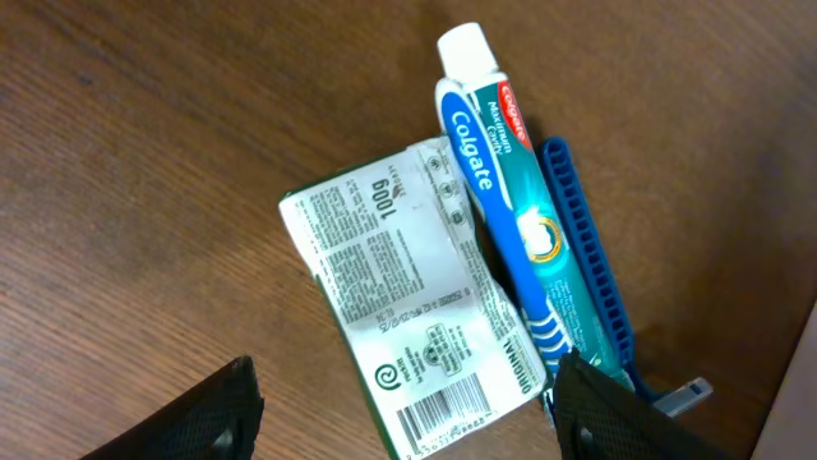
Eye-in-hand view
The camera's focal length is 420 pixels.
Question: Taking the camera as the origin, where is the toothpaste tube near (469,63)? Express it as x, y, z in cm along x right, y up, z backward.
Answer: [2.0, 5.7, -14.0]

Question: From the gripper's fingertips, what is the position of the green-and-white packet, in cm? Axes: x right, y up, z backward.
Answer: [-0.7, 3.7, -2.4]

